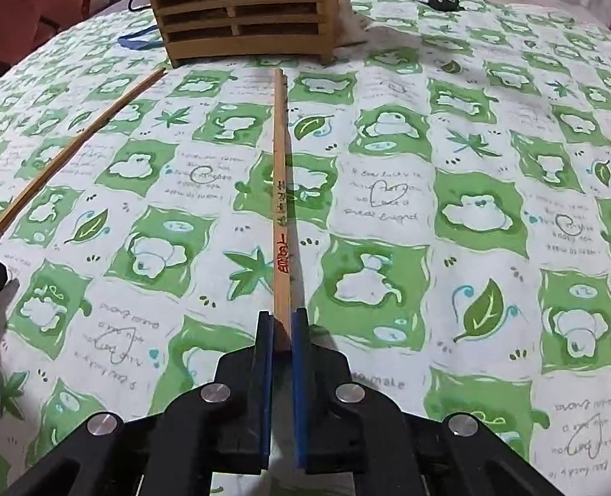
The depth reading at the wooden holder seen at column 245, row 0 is twenty-two centimetres.
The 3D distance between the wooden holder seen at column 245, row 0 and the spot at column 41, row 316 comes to twenty-four centimetres.
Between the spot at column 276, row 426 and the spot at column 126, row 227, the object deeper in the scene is the spot at column 126, row 227.
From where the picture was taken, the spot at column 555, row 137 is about eighteen centimetres away.
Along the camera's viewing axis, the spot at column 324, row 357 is ten centimetres out.
